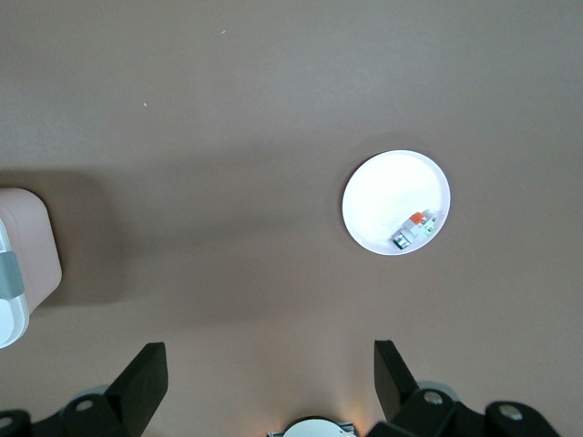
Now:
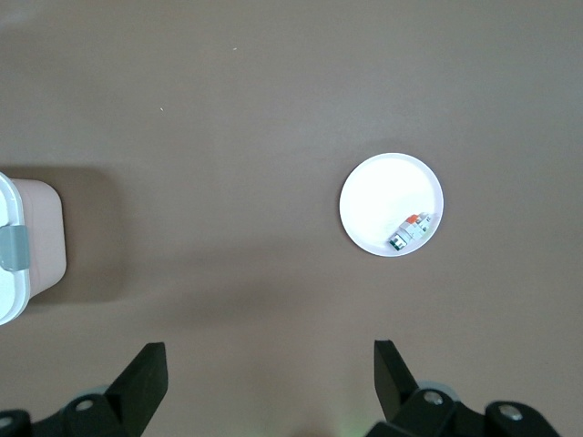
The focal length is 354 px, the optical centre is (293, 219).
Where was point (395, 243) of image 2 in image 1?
[398, 242]
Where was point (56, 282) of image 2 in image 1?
[54, 290]
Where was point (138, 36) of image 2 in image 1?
[110, 17]
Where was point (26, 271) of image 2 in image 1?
[22, 296]
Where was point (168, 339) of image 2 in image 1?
[170, 336]
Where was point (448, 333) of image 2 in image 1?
[446, 322]
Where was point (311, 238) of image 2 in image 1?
[313, 238]
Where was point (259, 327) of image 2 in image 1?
[262, 322]
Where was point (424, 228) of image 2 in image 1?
[429, 229]
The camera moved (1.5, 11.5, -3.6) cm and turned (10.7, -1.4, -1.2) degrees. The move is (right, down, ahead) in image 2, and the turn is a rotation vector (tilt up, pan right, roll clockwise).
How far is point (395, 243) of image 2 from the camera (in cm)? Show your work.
In image 1: (398, 242)
Lens distortion: small
With the camera's turn undone = (398, 242) rotated by (-10.7, 1.4, 1.2) degrees = (410, 313)
Shift in y = 313 - 243 = 70 px
Pixels from centre = 313 - 219 = 94 px
Depth = (focal length * move down - pixels from centre * move ahead) / shift = (354 * 11.5 - 94 * (-3.6)) / 70 = (4071 - (-338.4)) / 70 = 4409.4 / 70 = 63.0 cm
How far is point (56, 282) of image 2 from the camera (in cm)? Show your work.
In image 1: (54, 290)
Lens distortion: small
With the camera's turn undone = (54, 290) rotated by (-10.7, 1.4, 1.2) degrees = (51, 355)
Shift in y = 355 - 282 = 73 px
Pixels from centre = 355 - 219 = 136 px
Depth = (focal length * move down - pixels from centre * move ahead) / shift = (354 * 11.5 - 136 * (-3.6)) / 73 = (4071 - (-489.6)) / 73 = 4560.6 / 73 = 62.5 cm
